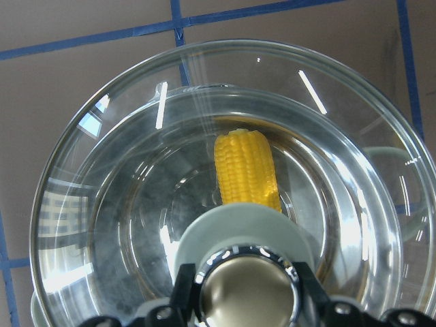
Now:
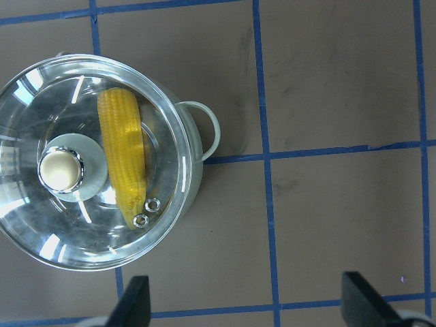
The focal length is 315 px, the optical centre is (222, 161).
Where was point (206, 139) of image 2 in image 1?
hidden
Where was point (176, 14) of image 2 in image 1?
[291, 19]
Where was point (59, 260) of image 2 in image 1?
out of view
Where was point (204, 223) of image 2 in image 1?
hidden
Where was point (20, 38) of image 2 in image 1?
[79, 66]
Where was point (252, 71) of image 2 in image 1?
[402, 89]
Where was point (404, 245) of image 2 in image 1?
out of view
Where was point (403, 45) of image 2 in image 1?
out of view
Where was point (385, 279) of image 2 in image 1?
out of view
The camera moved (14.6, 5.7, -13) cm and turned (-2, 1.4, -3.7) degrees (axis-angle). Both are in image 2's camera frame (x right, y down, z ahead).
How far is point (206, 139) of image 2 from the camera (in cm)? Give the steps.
Same point in image 1: hidden, so can't triangulate
Depth by eye ≈ 48.0 cm
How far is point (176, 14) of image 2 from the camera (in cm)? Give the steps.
Same point in image 1: (291, 19)
Lens distortion: small
Corrected for the turn = (291, 19) rotated by (2, -1.4, 3.7) degrees = (293, 11)
Parallax in x = 293 - 176 = 117 px
Pixels from centre = 293 - 222 = 71 px
Depth = (focal length × move right - pixels from centre × move ahead) / parallax = (315 × 14.6 - 71 × (-13)) / 117 = (4599 - (-923)) / 117 = 5522 / 117 = 47.2 cm
